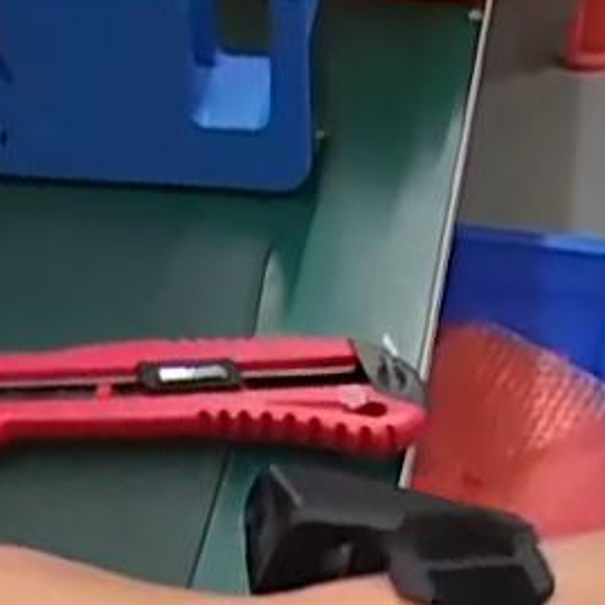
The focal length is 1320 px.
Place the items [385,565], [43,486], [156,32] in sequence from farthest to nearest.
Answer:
[156,32]
[43,486]
[385,565]

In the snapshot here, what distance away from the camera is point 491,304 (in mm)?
1098

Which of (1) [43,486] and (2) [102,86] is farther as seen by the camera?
(2) [102,86]

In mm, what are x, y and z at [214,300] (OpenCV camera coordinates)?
(-31, -1, 470)

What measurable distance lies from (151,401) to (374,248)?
0.487 ft

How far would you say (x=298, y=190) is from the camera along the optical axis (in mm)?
480

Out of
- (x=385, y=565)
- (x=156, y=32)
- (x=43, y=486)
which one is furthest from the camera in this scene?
(x=156, y=32)

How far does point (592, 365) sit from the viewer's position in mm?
1119

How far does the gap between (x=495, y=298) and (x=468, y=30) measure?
53.5cm

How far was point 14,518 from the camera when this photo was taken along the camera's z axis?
15.14 inches

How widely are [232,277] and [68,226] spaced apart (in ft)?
0.21

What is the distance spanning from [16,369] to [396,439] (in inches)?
4.48

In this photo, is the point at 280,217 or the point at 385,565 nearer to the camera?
the point at 385,565

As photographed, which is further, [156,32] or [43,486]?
[156,32]

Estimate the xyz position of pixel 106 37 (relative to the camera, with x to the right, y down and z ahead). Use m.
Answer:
(-0.066, -0.088, 0.451)

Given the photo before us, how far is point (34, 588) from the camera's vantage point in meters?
0.26

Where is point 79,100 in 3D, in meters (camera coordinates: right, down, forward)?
(-0.078, -0.070, 0.469)

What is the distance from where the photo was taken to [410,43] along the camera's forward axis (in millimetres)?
579

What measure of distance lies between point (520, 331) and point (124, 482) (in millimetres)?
753

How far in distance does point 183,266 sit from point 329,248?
0.06m

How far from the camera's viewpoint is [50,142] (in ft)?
1.58

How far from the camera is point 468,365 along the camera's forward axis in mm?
1091

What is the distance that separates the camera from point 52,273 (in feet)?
1.55
